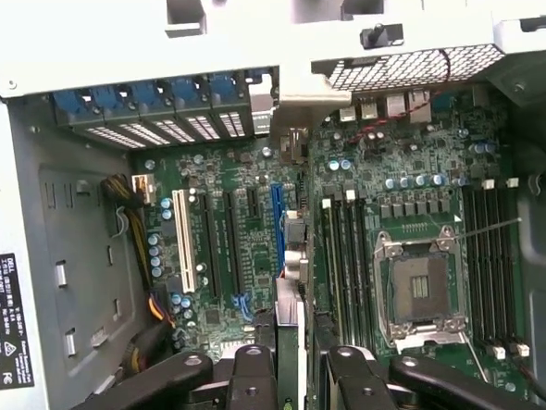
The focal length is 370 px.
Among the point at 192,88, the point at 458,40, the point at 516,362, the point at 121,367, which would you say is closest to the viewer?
the point at 458,40

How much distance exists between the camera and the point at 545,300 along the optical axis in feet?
0.978

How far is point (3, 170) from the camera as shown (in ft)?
0.550

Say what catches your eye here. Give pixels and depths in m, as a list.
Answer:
- gpu (292, 299): 0.145 m
- blue-clipped bracket openings (158, 98): 0.198 m
- green motherboard (418, 163): 0.315 m

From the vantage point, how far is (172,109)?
8.07 inches

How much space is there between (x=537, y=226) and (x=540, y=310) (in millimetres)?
71

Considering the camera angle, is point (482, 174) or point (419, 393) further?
point (482, 174)

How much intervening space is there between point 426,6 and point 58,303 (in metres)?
0.376

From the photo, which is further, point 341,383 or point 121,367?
point 121,367

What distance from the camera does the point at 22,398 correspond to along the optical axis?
169mm

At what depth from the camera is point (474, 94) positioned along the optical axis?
0.292 m

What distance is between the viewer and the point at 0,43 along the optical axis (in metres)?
0.323

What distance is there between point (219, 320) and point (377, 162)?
193mm

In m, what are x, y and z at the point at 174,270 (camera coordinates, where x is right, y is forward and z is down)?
(-0.085, 0.313, 0.057)

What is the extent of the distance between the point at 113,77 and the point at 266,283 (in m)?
0.208

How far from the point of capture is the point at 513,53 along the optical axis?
0.597ft

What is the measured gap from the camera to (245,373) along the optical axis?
9.2 cm

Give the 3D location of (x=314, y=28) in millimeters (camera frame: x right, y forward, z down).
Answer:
(18, 164, -79)
